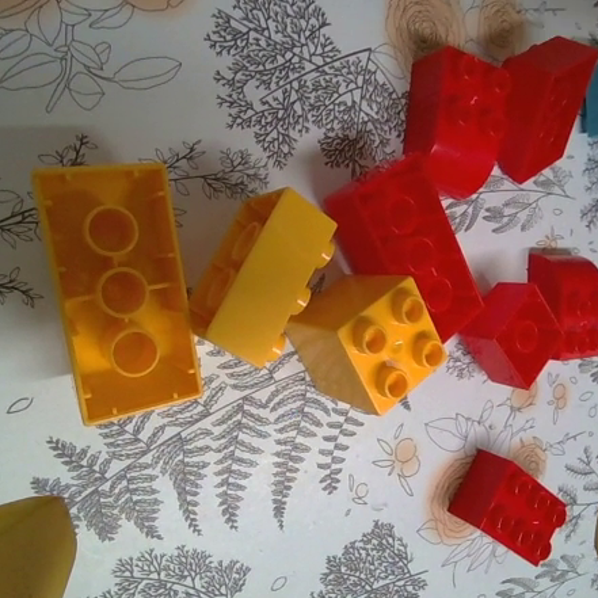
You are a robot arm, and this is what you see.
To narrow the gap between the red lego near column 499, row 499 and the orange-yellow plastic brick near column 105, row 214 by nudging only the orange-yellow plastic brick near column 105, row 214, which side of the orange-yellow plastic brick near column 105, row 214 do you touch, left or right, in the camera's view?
left

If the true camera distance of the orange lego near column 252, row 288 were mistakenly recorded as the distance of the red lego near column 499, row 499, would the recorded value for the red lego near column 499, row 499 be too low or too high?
too low

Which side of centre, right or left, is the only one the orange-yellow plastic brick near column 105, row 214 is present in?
left

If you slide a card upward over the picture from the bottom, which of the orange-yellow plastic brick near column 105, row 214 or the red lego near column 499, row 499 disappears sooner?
the red lego

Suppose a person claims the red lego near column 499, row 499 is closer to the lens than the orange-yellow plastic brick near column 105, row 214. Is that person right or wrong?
wrong

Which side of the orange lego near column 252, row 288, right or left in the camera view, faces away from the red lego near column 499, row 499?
left

